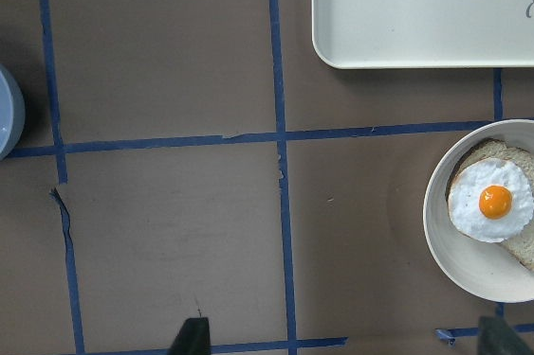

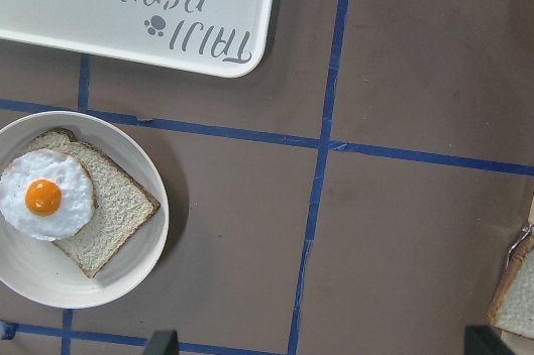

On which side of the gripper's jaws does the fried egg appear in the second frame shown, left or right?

left

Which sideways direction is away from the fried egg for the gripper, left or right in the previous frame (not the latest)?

left

